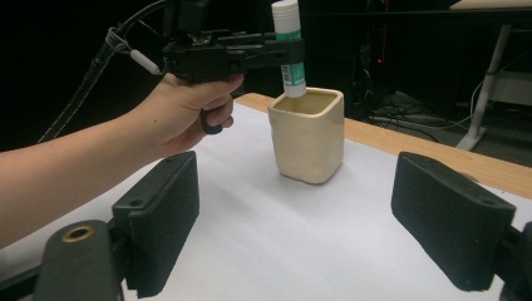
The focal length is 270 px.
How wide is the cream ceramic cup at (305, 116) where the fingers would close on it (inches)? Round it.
4 in.
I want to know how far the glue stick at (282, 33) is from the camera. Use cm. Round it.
27 cm.
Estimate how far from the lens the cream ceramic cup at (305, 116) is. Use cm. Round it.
31 cm.
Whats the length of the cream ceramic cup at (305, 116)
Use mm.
131 mm.
